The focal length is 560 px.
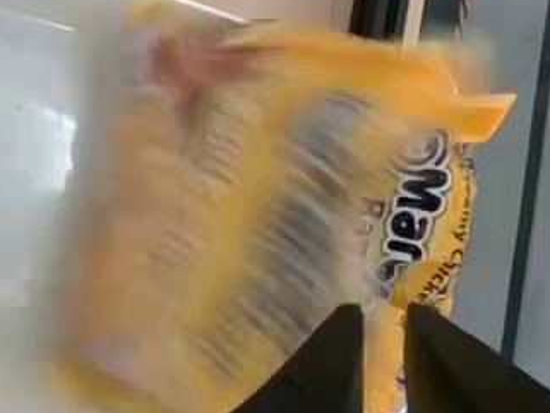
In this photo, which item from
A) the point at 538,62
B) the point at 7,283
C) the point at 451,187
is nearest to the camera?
the point at 451,187

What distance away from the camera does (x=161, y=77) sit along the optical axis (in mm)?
205

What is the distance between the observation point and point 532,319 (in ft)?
5.539

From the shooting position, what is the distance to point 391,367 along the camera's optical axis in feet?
0.576

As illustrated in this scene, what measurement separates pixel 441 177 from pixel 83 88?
132 millimetres

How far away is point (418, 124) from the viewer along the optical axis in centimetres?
18.0

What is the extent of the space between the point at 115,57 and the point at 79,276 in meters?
0.081

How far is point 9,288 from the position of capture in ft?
0.662

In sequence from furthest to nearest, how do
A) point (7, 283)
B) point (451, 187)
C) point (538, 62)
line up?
point (538, 62), point (7, 283), point (451, 187)

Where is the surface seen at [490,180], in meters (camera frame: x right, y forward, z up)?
(0.629, 1.560, 0.075)

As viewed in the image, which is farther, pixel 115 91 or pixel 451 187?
pixel 115 91

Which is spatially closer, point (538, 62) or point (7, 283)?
point (7, 283)

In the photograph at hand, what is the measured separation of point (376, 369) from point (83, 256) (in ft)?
0.378

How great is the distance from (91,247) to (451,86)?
143 mm

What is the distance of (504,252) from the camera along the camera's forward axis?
5.271 ft

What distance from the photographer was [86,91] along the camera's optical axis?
211mm

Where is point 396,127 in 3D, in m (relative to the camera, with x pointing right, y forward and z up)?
(0.040, 0.179, 0.026)

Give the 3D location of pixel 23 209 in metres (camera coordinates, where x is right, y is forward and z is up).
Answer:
(-0.087, 0.203, -0.001)

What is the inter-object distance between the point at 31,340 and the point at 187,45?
0.118m

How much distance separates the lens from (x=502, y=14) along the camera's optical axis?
5.054ft

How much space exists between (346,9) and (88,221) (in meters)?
0.158

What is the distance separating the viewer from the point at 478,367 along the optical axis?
0.240 ft
